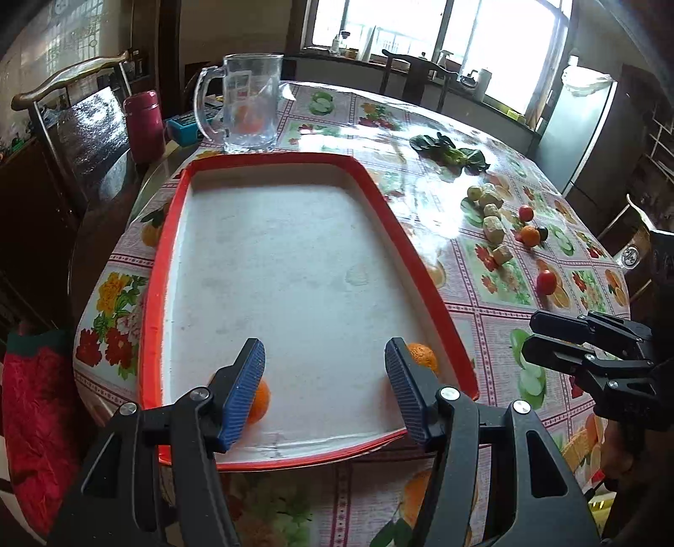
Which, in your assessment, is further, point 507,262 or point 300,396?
point 507,262

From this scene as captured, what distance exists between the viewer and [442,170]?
0.40 m

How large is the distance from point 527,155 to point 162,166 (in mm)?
2143

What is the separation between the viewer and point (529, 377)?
0.18m

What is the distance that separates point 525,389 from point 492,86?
1981 mm

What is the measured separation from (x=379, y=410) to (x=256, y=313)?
0.11m

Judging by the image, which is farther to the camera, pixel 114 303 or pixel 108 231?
pixel 108 231

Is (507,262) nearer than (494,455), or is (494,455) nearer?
(494,455)

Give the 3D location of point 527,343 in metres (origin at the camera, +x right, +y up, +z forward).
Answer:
(0.125, -0.041, 0.119)

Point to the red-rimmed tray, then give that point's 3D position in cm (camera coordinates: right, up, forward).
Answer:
[152,295], at (-11.7, -1.3, 14.8)

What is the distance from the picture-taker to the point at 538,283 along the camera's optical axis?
25.0 centimetres

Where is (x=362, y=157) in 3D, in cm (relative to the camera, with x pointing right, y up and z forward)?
(6.0, 18.6, 37.4)

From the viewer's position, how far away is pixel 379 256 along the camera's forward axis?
24.0 cm

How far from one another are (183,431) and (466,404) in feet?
0.28

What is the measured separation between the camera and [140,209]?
245 mm

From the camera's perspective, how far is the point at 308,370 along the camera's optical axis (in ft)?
0.54

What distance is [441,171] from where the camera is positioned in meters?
0.40

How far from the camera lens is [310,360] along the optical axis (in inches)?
6.65
